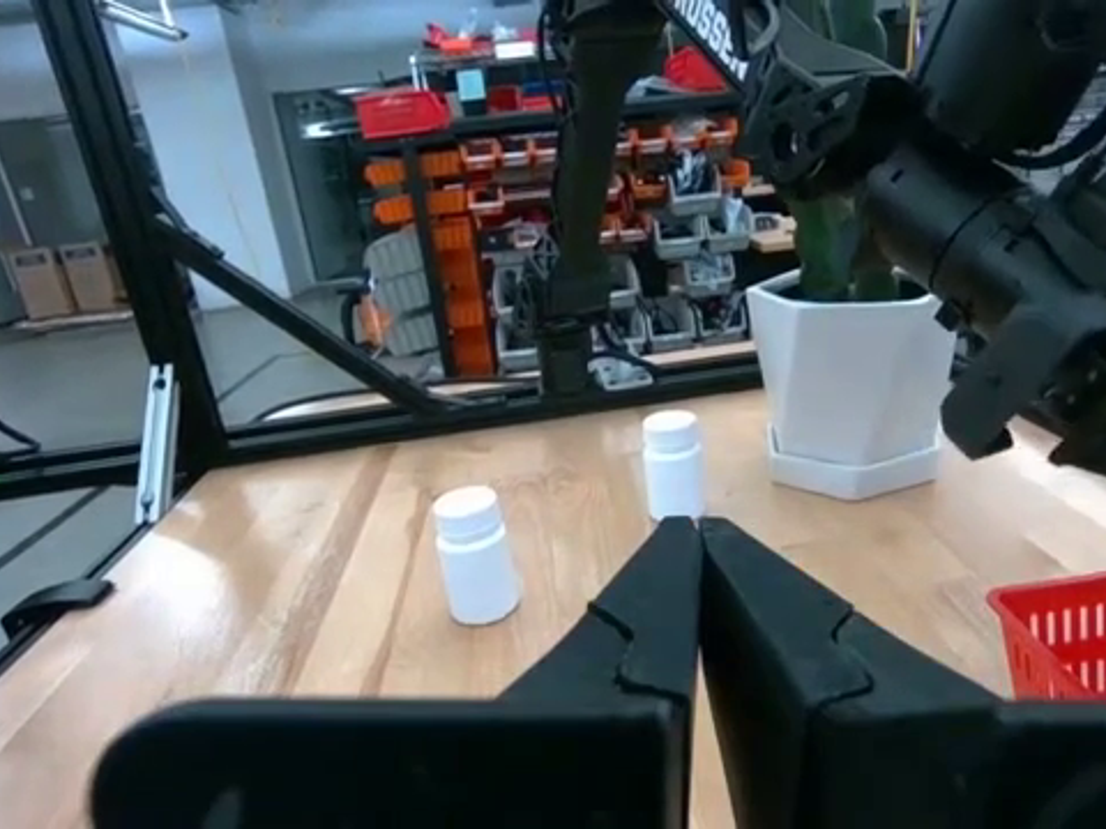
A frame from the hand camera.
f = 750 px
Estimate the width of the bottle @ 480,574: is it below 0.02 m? No
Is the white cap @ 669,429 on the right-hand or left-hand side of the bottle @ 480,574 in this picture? right
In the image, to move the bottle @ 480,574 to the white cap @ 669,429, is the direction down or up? up
